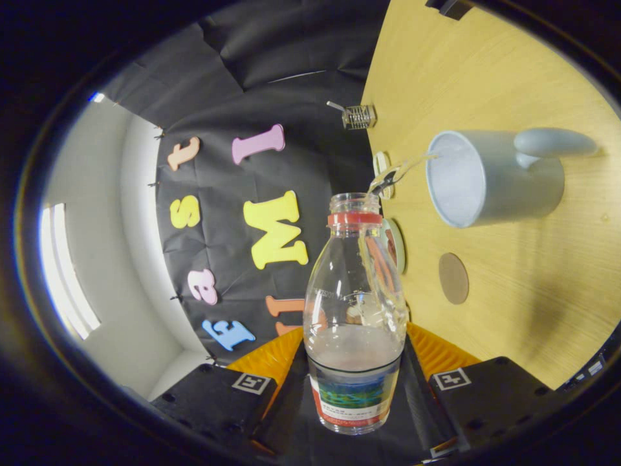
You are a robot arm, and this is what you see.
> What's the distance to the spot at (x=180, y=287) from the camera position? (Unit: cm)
approximately 120 cm
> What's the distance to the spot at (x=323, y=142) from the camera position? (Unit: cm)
approximately 85 cm
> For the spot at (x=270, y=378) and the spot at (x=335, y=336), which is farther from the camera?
the spot at (x=335, y=336)
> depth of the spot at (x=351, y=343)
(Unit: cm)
approximately 9 cm
